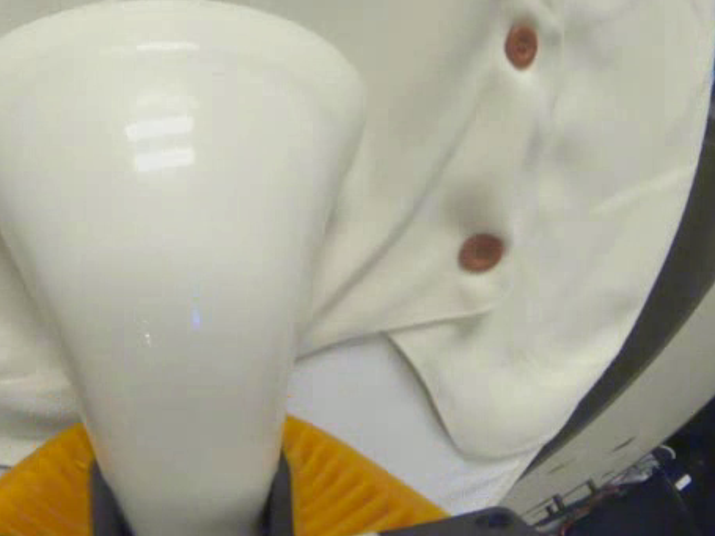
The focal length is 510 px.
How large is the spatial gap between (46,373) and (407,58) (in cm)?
16.1

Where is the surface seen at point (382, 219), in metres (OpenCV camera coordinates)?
(0.008, -0.017, 0.162)

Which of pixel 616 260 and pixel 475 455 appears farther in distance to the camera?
pixel 475 455

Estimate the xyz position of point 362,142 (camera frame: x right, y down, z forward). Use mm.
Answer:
(2, -42, 148)

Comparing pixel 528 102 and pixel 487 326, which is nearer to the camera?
pixel 528 102

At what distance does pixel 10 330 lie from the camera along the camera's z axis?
0.136 metres

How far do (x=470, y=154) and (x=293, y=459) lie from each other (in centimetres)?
11.5

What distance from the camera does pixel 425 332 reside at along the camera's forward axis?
19.9 cm

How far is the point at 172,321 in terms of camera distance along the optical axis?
9.4 centimetres

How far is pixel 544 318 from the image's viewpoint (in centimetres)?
21.8

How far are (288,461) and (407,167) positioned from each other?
0.102 meters

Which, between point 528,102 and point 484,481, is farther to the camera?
point 484,481

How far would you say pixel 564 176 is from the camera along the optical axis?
18.3 cm

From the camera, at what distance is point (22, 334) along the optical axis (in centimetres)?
13.8

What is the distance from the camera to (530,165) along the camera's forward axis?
0.173 metres

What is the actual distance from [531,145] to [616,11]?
73 mm

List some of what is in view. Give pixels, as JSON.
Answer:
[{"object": "garment steamer", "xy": [164, 247]}]

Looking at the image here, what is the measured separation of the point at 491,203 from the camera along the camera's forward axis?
0.572 ft
